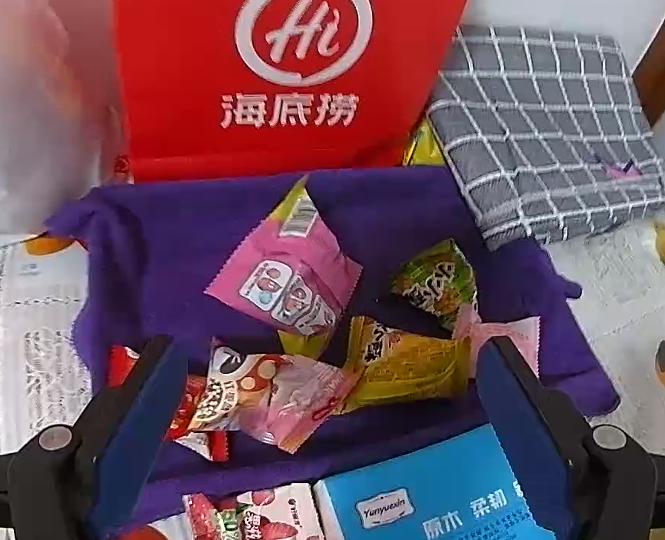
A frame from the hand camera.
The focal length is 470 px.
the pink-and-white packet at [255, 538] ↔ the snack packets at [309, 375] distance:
10 centimeters.
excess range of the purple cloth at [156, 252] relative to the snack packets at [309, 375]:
7 centimeters.
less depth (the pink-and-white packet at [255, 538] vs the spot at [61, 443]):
The spot at [61, 443].
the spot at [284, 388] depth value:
24 centimeters.
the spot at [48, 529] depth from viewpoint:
5 centimeters.
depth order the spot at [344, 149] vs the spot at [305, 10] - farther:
The spot at [344, 149].
